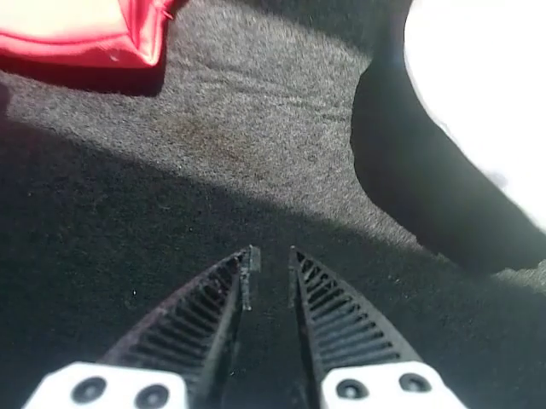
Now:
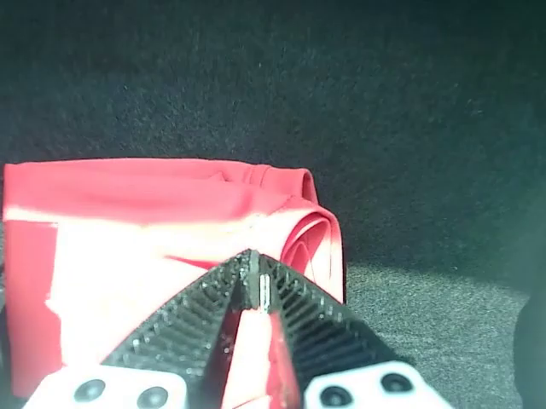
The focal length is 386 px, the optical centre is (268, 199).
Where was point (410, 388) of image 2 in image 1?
on the gripper
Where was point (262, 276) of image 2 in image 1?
moved
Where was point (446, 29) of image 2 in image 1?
out of view
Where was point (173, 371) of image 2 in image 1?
on the gripper
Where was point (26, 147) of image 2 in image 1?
out of view
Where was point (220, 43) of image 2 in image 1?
out of view
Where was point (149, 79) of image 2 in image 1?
out of view
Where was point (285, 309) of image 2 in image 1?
on the gripper
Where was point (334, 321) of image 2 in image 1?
on the gripper
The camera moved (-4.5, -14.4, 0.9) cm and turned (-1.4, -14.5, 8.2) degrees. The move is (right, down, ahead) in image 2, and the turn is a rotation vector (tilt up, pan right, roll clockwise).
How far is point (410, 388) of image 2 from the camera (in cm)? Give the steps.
Match in image 1: it moves with the camera, so can't triangulate
Depth by eye ≈ 7.5 cm
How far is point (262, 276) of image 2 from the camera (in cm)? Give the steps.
Match in image 1: it moved, so can't triangulate
Depth by eye ≈ 12.3 cm
